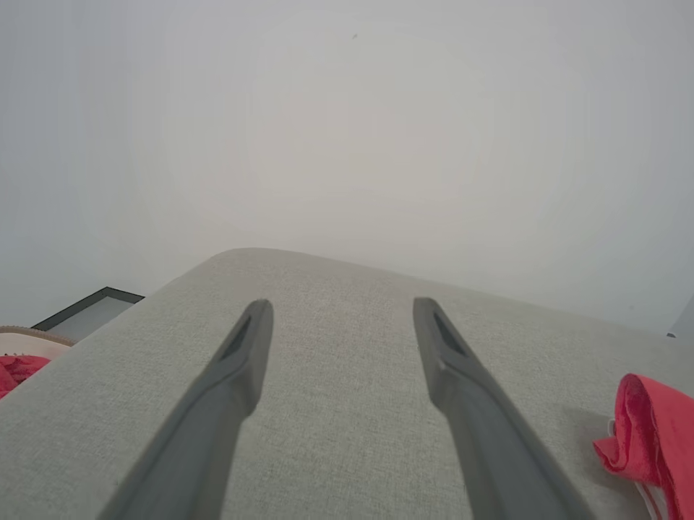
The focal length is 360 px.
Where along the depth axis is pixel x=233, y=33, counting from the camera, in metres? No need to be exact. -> 0.58 metres.
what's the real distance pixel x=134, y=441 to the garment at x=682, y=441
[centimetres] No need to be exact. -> 36 centimetres.
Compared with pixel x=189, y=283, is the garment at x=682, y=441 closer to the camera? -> Yes.
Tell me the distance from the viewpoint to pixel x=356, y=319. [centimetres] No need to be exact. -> 38 centimetres.
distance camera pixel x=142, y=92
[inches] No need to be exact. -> 26 inches.
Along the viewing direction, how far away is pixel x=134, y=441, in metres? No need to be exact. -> 0.25 metres.
